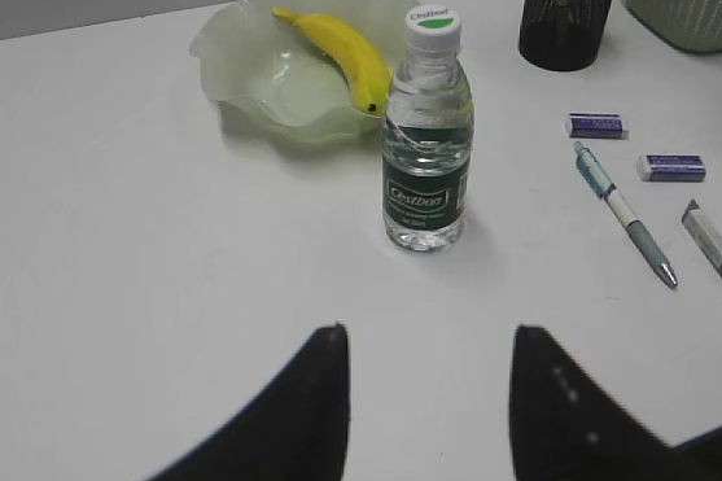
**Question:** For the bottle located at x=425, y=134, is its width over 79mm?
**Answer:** no

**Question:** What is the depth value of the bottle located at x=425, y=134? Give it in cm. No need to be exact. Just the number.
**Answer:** 38

